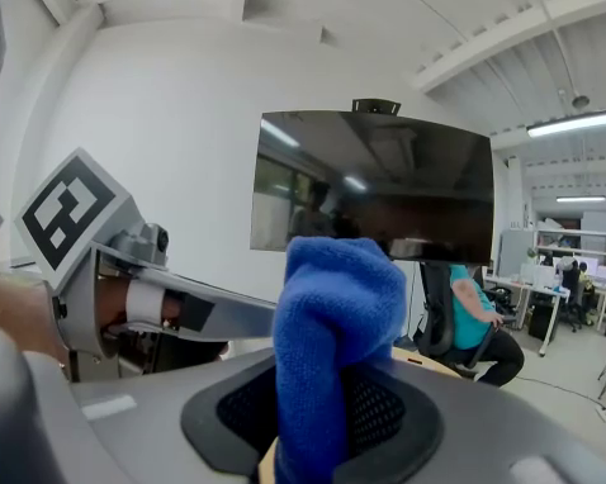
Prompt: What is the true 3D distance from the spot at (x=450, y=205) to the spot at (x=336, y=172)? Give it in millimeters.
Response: It comes to 567 millimeters.

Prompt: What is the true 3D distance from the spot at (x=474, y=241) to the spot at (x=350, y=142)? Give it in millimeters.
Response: It comes to 775 millimeters.

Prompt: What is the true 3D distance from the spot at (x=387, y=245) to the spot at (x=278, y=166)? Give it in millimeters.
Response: It comes to 621 millimeters.

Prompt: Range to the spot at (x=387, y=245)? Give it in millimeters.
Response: The camera is 808 millimeters from the spot at (x=387, y=245).

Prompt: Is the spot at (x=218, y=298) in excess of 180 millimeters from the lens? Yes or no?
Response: no

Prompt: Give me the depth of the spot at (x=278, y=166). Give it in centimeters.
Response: Looks like 87.3 centimeters.

